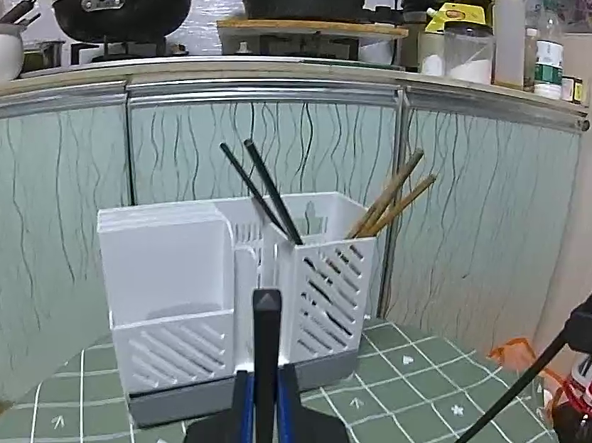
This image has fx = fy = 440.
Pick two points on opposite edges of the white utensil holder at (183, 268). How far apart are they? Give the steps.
Real span ≈ 23.8 cm
Opposite edges: (110, 318), (371, 288)
Apparent span = √((371 − 110)² + (318 − 288)²) = 263 px
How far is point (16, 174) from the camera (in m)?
0.657
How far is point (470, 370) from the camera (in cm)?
45.8
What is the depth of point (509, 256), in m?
0.790
